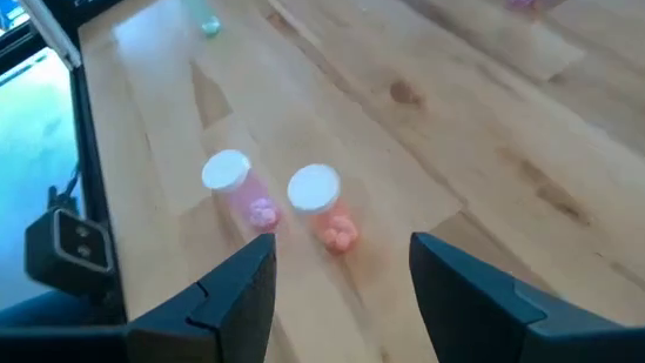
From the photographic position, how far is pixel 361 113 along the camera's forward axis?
29.0cm

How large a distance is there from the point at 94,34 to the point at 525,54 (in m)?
0.52

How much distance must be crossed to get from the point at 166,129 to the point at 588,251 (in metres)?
0.33

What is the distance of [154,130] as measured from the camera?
35.3cm

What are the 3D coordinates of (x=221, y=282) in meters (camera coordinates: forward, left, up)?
(0.074, 0.020, -0.020)

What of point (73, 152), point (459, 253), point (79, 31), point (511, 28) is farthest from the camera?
point (79, 31)

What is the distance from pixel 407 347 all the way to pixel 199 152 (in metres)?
0.22

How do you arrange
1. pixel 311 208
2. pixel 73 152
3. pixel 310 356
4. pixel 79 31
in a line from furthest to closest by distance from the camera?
1. pixel 79 31
2. pixel 73 152
3. pixel 310 356
4. pixel 311 208

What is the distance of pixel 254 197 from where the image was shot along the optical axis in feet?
0.78

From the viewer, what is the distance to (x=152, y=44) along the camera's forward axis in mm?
444

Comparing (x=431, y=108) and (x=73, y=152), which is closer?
(x=431, y=108)

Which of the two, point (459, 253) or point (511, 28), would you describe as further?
point (511, 28)

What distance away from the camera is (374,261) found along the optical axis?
0.23 m

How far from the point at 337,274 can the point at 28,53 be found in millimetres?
576

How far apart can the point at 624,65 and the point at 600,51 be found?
0.02 metres

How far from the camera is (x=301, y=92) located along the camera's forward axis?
12.66 inches

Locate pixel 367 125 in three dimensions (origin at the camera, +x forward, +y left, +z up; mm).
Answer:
(282, -33, 42)

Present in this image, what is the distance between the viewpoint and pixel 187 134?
0.34 m

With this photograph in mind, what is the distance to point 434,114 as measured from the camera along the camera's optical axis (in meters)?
0.27

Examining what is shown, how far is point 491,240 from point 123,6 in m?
0.56

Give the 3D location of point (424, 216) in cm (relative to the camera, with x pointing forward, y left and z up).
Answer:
(23.2, -6.2, -2.1)

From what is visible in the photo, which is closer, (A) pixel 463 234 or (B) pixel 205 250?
(A) pixel 463 234

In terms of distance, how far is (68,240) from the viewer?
0.801 ft
